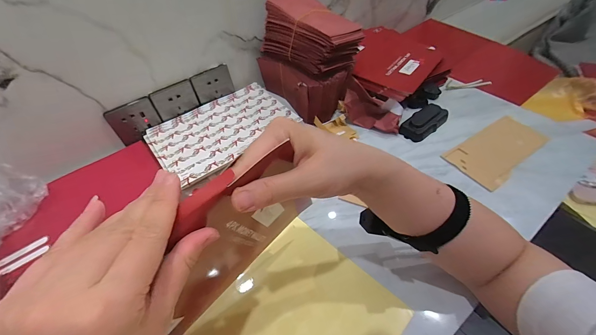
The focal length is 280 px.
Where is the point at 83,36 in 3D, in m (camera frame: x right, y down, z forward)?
(-0.339, -0.207, 0.436)

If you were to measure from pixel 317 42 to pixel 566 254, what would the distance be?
1.936 feet

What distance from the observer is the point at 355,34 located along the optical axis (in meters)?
0.51

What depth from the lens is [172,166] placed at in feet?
1.61

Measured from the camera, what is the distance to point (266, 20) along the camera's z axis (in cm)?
56.9

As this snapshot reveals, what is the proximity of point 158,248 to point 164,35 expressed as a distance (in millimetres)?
472

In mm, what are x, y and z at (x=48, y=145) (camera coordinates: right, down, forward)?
(-432, -38, 477)

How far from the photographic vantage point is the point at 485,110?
0.57 m

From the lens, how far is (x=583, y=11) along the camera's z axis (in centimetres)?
92.9

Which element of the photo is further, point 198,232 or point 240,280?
point 240,280

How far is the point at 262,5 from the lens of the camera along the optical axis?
1.822 ft

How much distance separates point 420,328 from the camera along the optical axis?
0.33 m

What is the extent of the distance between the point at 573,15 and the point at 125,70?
1422mm

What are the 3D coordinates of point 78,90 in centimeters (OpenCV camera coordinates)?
(-37.3, -13.1, 47.1)

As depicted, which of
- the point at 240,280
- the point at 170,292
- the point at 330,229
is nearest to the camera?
the point at 170,292

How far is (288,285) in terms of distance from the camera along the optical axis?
372 mm

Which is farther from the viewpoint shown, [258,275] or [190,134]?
[190,134]

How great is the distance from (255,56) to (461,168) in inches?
18.78

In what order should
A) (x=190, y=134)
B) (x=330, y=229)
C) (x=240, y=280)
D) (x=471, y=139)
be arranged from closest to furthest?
(x=240, y=280) < (x=330, y=229) < (x=471, y=139) < (x=190, y=134)

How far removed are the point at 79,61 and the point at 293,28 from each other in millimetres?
364

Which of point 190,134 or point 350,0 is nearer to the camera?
point 190,134

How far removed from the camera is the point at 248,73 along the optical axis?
25.22 inches

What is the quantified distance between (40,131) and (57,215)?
5.70 inches
